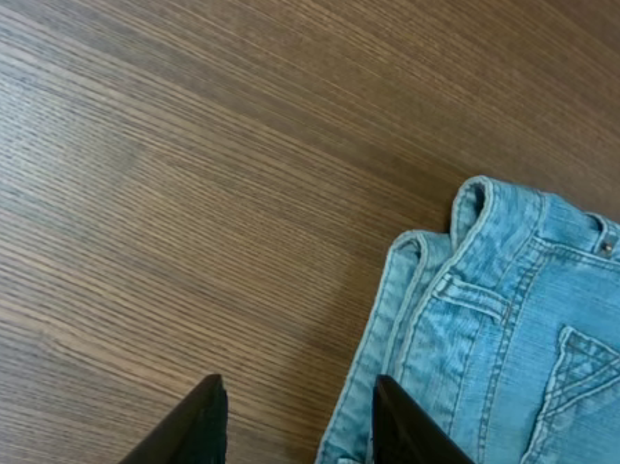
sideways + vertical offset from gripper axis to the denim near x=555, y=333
right by 13.9 centimeters / down by 8.2 centimeters

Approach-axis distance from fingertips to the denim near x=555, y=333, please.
12.6 centimeters

